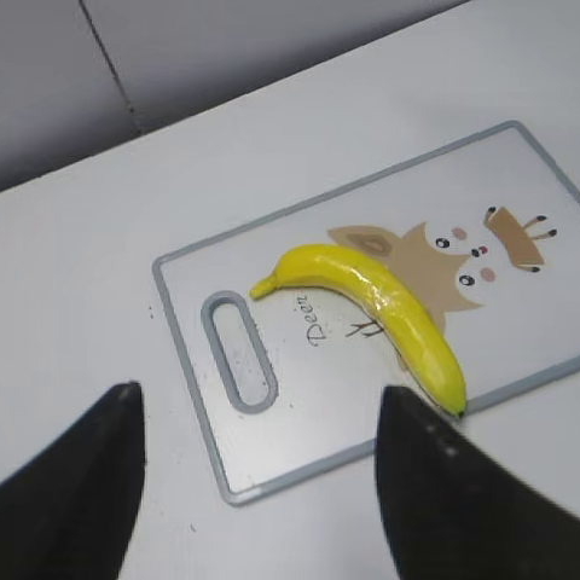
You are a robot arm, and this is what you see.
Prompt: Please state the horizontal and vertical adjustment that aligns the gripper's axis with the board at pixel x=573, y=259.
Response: Right by 25.2 centimetres; down by 8.4 centimetres

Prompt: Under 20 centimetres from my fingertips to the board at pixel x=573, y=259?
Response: No

